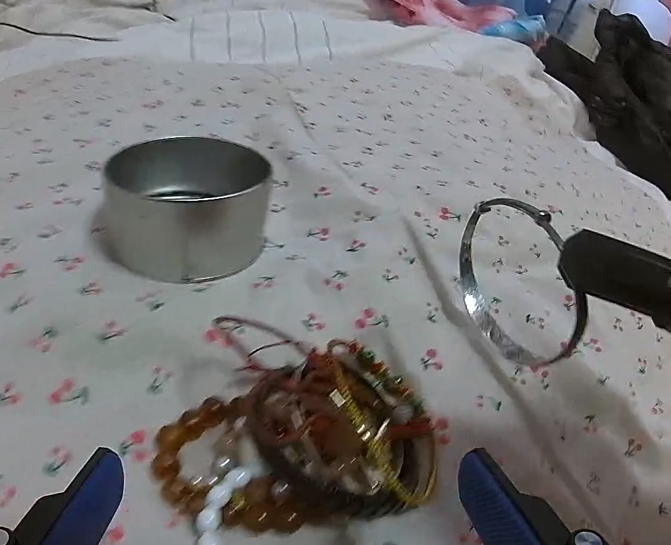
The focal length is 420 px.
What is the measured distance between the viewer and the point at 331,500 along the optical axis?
0.132 metres

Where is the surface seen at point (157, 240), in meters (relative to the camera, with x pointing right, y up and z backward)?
(-0.087, 0.018, -0.194)

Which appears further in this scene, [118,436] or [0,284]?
[0,284]

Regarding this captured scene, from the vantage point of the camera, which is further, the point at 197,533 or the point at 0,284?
the point at 0,284

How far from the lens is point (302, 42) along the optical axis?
613 mm

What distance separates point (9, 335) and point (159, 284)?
0.283 ft

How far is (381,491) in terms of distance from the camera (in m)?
0.139

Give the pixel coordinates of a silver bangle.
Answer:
(490, 328)

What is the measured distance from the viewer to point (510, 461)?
0.176 metres

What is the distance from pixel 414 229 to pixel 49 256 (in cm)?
23.0

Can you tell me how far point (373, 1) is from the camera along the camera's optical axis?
88.9 cm

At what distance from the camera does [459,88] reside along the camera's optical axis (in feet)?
2.050

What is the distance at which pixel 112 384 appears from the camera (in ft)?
0.530

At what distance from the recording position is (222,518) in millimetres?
131

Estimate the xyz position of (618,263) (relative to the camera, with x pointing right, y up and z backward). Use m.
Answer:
(0.090, 0.007, -0.111)

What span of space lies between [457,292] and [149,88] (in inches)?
15.00

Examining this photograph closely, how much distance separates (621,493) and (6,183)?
1.461 ft

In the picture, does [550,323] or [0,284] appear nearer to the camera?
[0,284]

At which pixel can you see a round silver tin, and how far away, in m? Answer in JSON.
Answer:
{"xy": [186, 207], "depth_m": 0.189}
